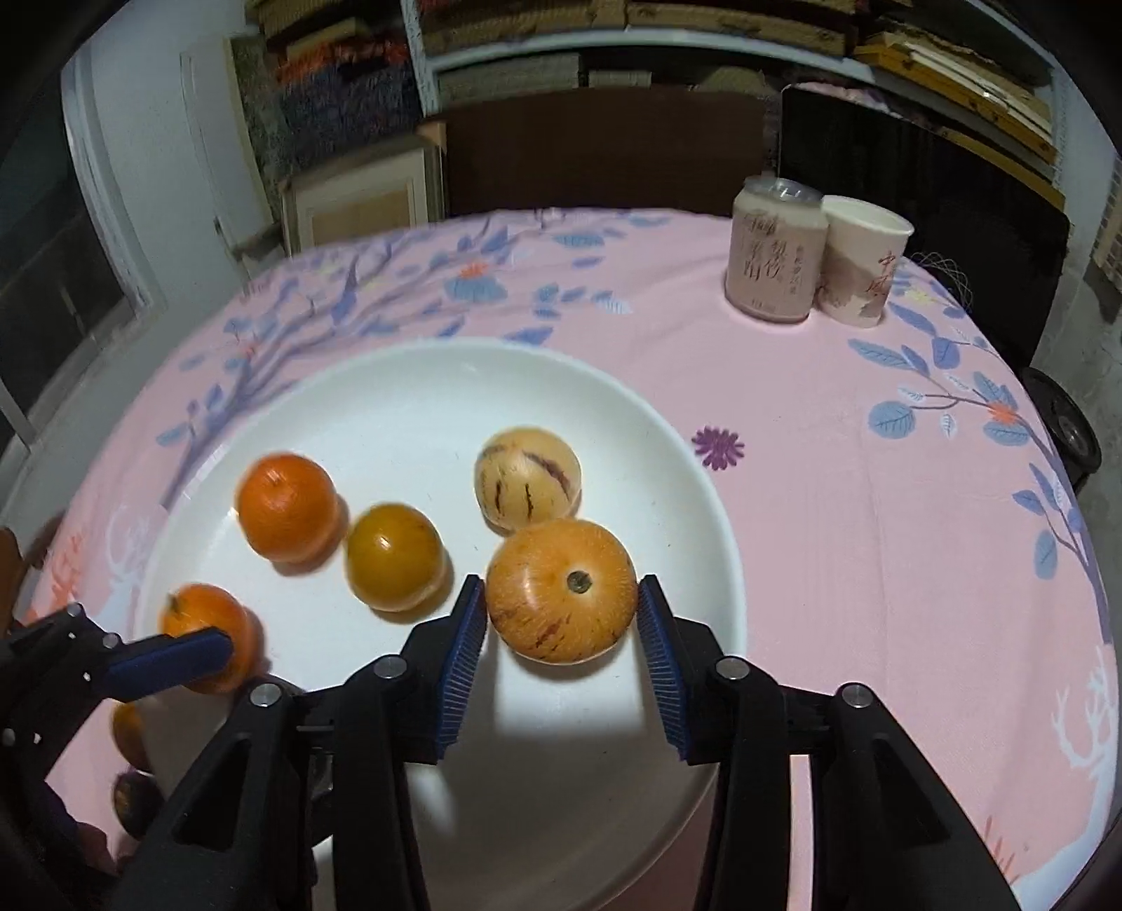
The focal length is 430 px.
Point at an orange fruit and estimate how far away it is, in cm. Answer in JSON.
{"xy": [286, 501], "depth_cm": 14.5}
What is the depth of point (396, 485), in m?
0.191
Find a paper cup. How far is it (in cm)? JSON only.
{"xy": [867, 238], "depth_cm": 19.5}
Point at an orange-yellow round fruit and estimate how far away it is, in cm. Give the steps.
Location: (562, 589)
Edge pixels: (551, 520), (571, 662)
Size in the image = sqrt((571 - 551)^2 + (662 - 520)^2) = 143 px
Physical size ≈ 4.2 cm
Distance = focal length * physical size / size in the image = 430 * 4.2 / 143 = 12.6 cm
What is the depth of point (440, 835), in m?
0.100
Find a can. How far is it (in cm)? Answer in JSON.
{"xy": [780, 225], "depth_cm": 20.4}
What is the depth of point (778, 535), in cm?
16.5
